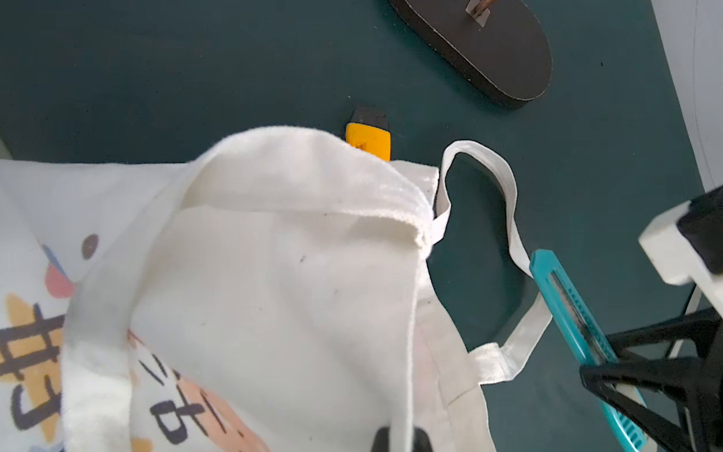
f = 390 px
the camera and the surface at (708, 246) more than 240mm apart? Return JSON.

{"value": false}

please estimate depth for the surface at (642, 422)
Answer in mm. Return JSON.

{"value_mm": 216}

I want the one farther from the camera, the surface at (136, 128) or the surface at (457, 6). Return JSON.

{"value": "surface at (457, 6)"}

